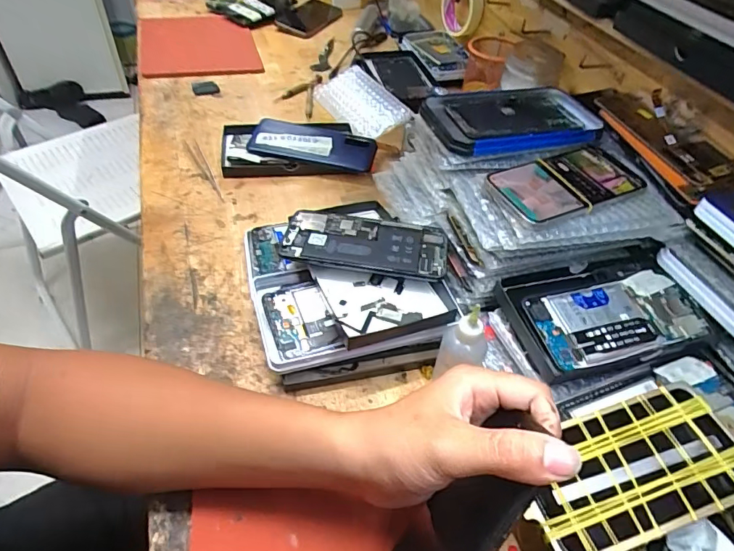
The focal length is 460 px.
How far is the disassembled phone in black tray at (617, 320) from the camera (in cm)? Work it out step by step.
Edge pixels: (514, 335), (685, 292)
Physical span across the line of sight ≈ 15.9 cm
Span in the image = √((685 - 514)² + (335 - 292)²) = 176 px
Depth = focal length · physical span / span in the image = 460 · 15.9 / 176 = 41.6 cm
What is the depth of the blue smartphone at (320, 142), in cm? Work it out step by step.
Edge pixels: (252, 134), (375, 156)
Physical span across the line of sight ≈ 16.8 cm
Span in the image = √((375 - 252)² + (156 - 134)²) = 125 px
Depth = focal length · physical span / span in the image = 460 · 16.8 / 125 = 61.8 cm
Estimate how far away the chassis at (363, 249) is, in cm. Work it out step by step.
Edge pixels: (284, 233), (446, 258)
Physical span across the line of sight ≈ 16.0 cm
Span in the image = √((446 - 284)² + (258 - 233)²) = 164 px
Depth = focal length · physical span / span in the image = 460 · 16.0 / 164 = 44.9 cm
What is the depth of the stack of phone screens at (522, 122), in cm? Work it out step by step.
Edge pixels: (429, 128), (598, 118)
Physical span across the line of sight ≈ 17.6 cm
Span in the image = √((598 - 429)² + (128 - 118)²) = 169 px
Depth = focal length · physical span / span in the image = 460 · 17.6 / 169 = 47.9 cm
